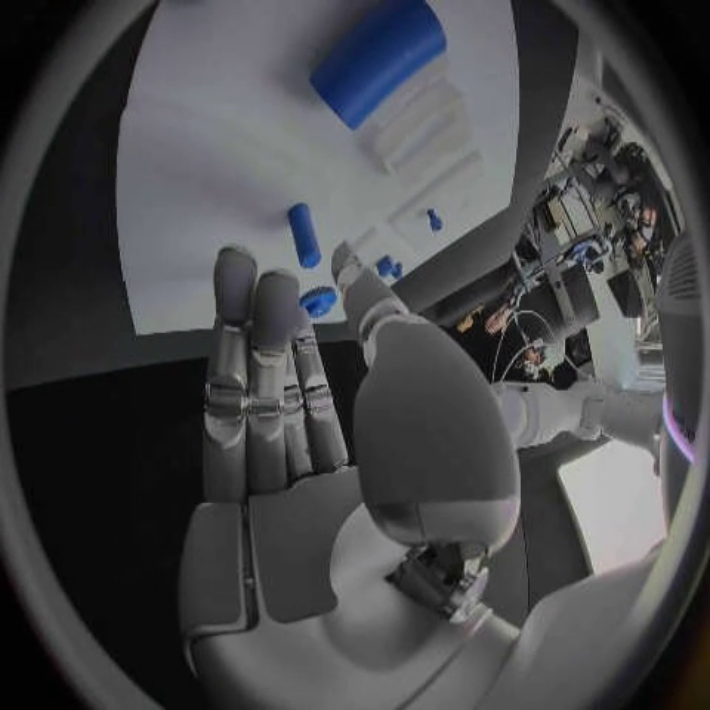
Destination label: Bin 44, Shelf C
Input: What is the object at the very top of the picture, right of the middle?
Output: It is a thick blue cylinder lying on its side.
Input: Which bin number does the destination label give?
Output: The label gives bin 44.
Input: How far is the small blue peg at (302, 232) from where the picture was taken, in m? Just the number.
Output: 0.129
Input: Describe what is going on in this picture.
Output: A grey and white robot hand reaches toward a white tabletop holding several blue pieces, including a large cylinder and some smaller parts. Pale, flat shapes also lie on the table. A cluttered area with equipment and cables is visible on the right.
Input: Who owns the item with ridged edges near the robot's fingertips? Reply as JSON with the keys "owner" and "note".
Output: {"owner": null, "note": "The photo does not show who owns it, so I can't tell."}
